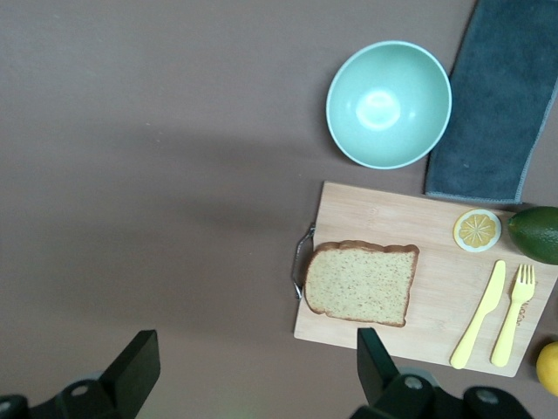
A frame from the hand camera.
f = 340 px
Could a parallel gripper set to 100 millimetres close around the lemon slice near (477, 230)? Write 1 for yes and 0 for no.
1

